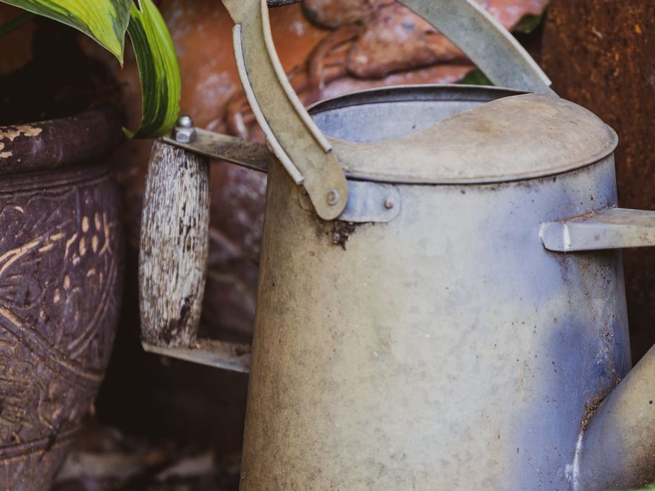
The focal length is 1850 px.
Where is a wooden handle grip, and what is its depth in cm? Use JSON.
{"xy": [173, 247], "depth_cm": 97.9}
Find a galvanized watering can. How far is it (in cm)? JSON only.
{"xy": [433, 320], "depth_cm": 89.0}
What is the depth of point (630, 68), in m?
1.06
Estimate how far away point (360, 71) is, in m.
1.15
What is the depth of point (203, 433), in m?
1.25
